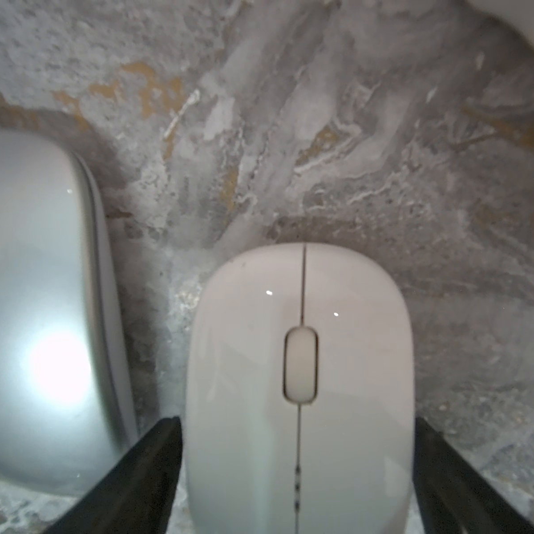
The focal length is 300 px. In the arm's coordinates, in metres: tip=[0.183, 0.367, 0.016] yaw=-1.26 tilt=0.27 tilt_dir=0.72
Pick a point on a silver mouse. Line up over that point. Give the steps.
Silver mouse: at (8, 301)
Going straight down, the gripper lands at: (297, 422)
Error right in the image ≈ -0.072 m
Error up in the image ≈ 0.044 m
Image right, in the arm's axes = (cos(yaw), sin(yaw)) = (cos(-1.26), sin(-1.26)) = (0.306, -0.952)
Image up, in the arm's axes = (-sin(yaw), cos(yaw)) = (0.952, 0.306)
Move = error right × image right + error up × image up = -0.072 × (0.306, -0.952) + 0.044 × (0.952, 0.306) = (0.020, 0.082) m
New position = tip + move = (0.183, 0.367) + (0.020, 0.082) = (0.203, 0.449) m
Distance to move = √(0.020² + 0.082²) = 0.084 m
Lined up to begin with (within 0.02 m)? 0.084 ≥ 0.02, so no
